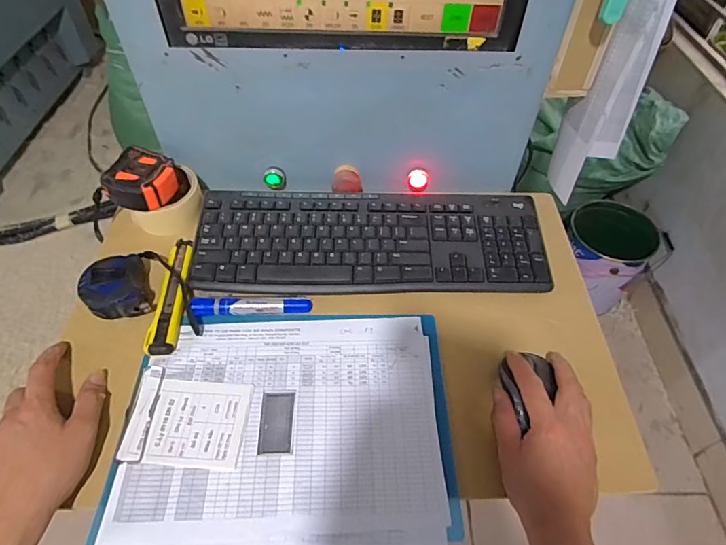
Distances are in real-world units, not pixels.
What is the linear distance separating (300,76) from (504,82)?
9.39 inches

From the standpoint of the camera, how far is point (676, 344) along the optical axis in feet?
5.328

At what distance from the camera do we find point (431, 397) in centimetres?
48.5

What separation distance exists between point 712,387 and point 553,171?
4.136ft

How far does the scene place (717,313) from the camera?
1.441 metres

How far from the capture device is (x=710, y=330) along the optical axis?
1.469m

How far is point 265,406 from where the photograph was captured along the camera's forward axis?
476mm

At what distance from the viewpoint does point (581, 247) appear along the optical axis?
1.647 meters

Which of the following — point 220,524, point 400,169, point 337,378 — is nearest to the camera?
point 220,524

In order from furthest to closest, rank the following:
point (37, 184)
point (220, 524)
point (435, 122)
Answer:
point (37, 184) > point (435, 122) > point (220, 524)

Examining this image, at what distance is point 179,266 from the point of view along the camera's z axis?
0.559 metres

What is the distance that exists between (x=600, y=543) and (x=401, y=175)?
126.2 centimetres

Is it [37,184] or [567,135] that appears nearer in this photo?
[567,135]

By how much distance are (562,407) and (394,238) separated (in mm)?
263

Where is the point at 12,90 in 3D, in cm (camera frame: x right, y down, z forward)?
(-173.1, -90.5, 225.1)

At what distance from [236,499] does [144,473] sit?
0.088 meters

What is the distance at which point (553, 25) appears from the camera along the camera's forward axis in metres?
0.479

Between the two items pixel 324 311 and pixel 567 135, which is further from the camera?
pixel 567 135

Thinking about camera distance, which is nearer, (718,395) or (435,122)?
(435,122)

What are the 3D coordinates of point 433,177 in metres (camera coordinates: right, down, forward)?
(0.101, -0.135, 0.645)

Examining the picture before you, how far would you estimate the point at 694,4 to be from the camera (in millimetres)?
1644

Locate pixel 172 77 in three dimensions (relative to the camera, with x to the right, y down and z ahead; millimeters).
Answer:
(-219, -224, 519)

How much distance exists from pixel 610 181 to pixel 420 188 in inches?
50.82
